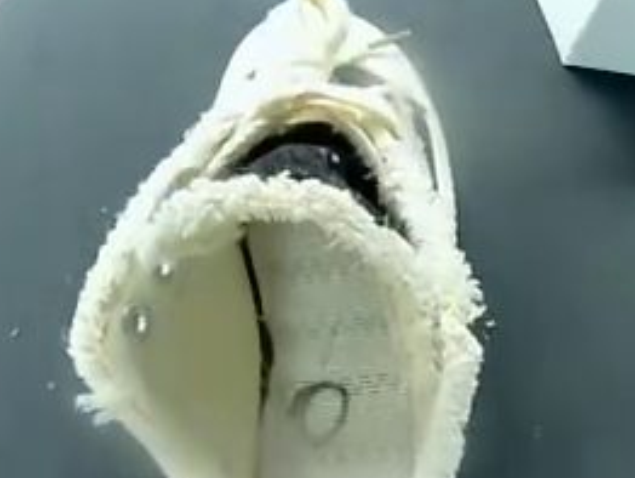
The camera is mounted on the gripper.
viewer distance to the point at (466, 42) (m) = 0.260
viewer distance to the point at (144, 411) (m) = 0.120
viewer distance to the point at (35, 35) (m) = 0.292
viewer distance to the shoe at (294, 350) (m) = 0.196
